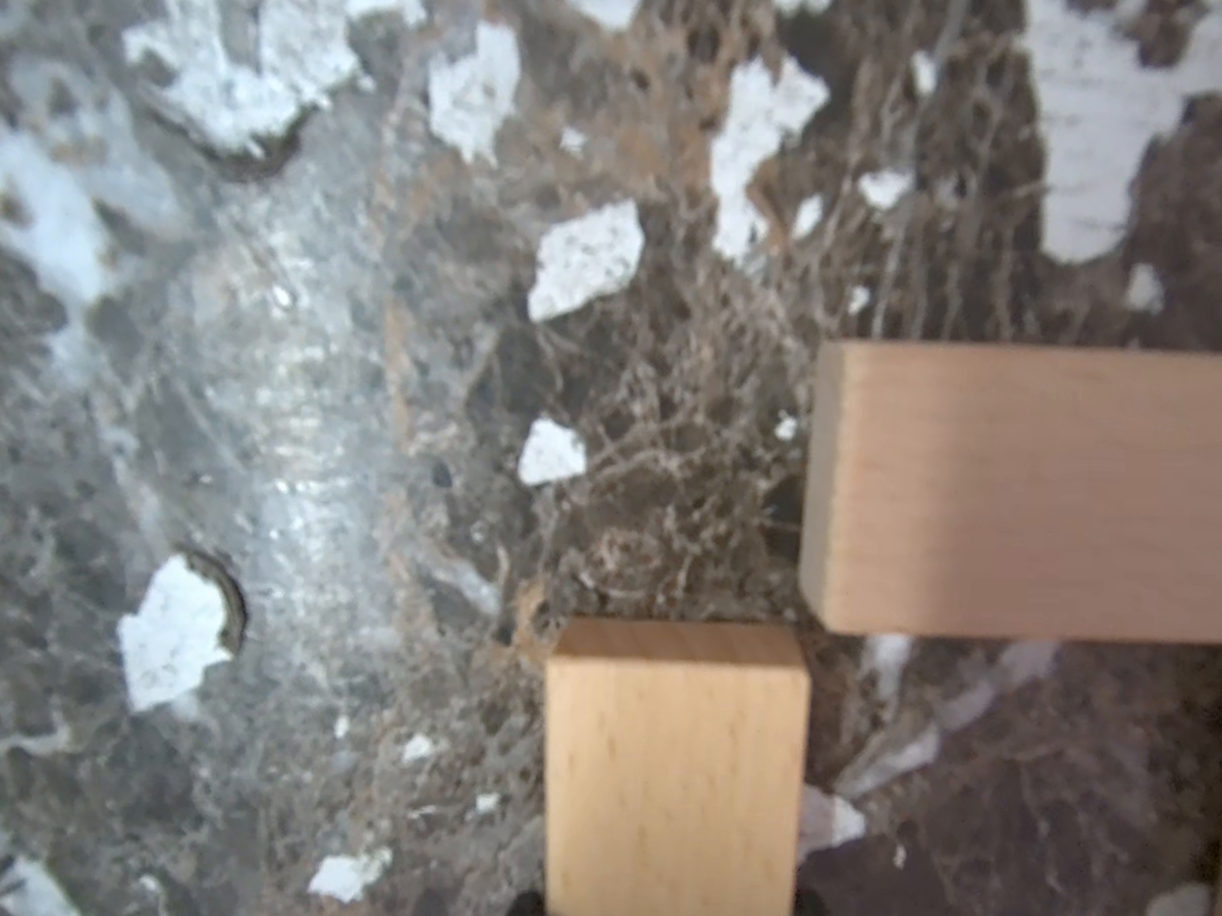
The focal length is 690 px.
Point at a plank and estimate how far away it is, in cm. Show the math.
Position in the image: (679, 706)
Opposite edges: (546, 885), (792, 887)
Span in pixels = sqrt((792 - 546)^2 + (887 - 885)^2) = 246 px
Physical span ≈ 2.9 cm
Depth = focal length * physical span / span in pixels = 690 * 2.9 / 246 = 8.1 cm
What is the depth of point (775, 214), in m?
0.079
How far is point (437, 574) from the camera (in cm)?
8.8
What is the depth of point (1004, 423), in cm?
7.1
